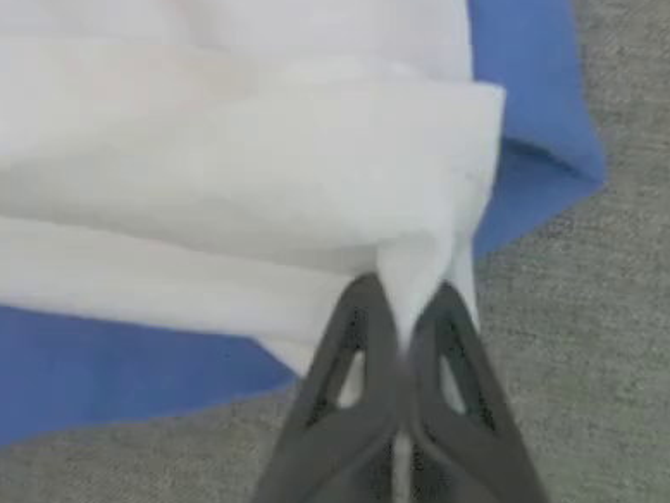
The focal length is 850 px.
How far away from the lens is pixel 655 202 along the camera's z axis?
119mm

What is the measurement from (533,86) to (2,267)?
0.08 meters

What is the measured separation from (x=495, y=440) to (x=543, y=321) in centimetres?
4.8

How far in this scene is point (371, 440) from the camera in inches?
3.17

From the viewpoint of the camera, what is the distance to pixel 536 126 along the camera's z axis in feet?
0.36

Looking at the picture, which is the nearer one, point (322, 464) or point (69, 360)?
point (322, 464)

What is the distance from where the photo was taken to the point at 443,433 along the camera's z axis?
81 millimetres

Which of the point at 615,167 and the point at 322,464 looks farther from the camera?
the point at 615,167

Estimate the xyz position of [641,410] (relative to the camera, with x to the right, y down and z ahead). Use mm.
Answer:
(44, 23, 121)

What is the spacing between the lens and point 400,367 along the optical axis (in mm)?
89

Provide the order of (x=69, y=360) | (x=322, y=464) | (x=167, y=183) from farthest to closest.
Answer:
(x=69, y=360) → (x=167, y=183) → (x=322, y=464)

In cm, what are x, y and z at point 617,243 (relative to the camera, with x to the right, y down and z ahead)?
(4.1, -0.1, 12.1)

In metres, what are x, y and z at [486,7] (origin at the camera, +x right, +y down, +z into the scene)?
(0.020, -0.033, 0.112)

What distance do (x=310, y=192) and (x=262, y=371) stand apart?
0.04m

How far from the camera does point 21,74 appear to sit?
0.403 ft

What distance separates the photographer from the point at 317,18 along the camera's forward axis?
11.8cm

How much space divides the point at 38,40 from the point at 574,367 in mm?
93

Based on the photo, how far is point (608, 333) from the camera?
12.2cm

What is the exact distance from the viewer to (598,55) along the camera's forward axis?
12.1 centimetres

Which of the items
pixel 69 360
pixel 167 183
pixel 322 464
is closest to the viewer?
pixel 322 464

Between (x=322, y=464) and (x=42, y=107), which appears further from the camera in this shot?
(x=42, y=107)
